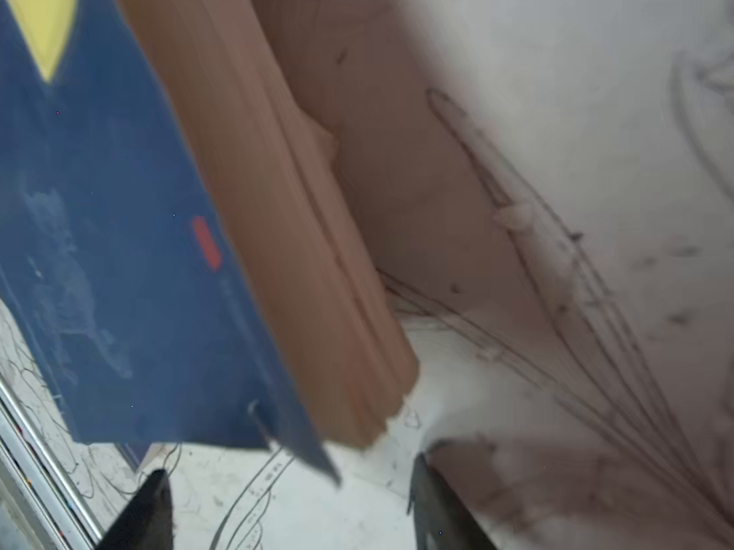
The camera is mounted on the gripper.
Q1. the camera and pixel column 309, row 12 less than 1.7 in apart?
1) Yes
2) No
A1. 2

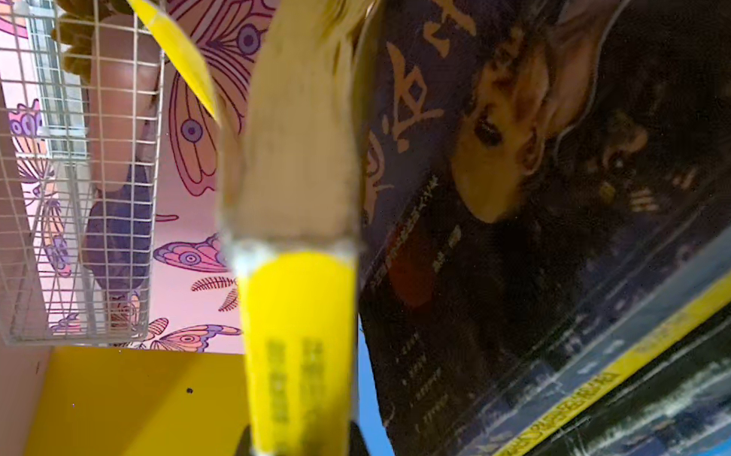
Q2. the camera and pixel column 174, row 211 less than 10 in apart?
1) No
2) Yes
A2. 1

